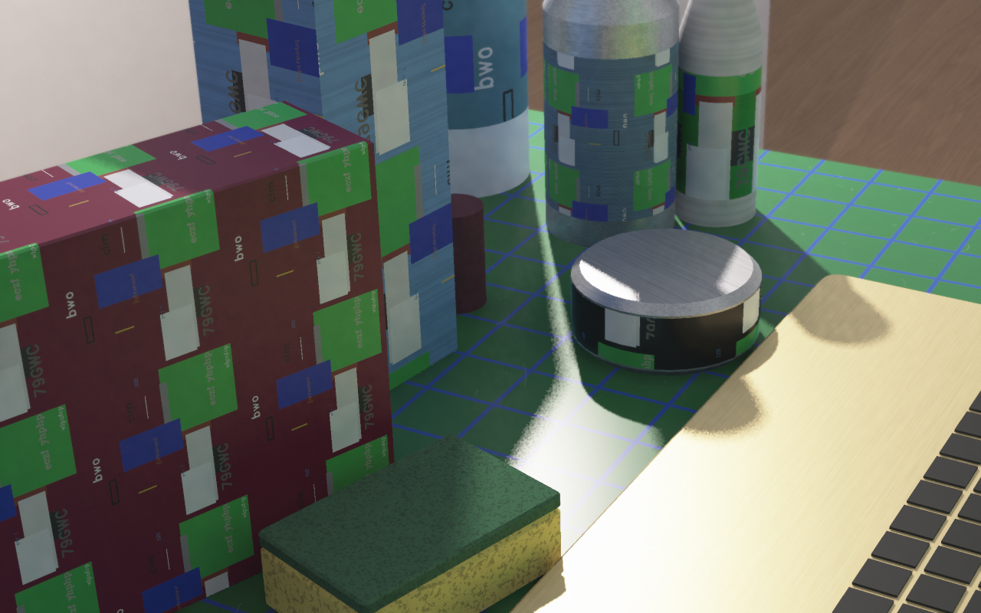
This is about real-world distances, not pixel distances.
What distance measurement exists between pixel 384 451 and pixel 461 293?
169mm

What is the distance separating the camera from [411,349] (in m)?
0.740

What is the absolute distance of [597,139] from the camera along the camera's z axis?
32.76 inches

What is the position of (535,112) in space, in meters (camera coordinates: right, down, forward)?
(0.027, -0.118, 1.033)

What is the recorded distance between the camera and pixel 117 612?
58.5 centimetres

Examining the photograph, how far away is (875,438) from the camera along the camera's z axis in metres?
0.669

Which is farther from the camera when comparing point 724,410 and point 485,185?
point 485,185

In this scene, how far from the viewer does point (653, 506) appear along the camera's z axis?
0.631 metres

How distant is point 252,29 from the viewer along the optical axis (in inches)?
26.09

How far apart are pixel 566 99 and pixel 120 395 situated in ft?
1.127

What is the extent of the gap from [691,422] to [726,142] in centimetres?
21.9

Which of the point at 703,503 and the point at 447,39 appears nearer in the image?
the point at 703,503

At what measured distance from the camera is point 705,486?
642 millimetres

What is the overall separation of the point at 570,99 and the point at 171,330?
0.325m

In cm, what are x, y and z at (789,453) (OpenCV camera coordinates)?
(11.6, 5.7, 66.1)

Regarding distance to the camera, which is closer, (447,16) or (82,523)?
(82,523)

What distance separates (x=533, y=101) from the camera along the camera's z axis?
3.302 metres
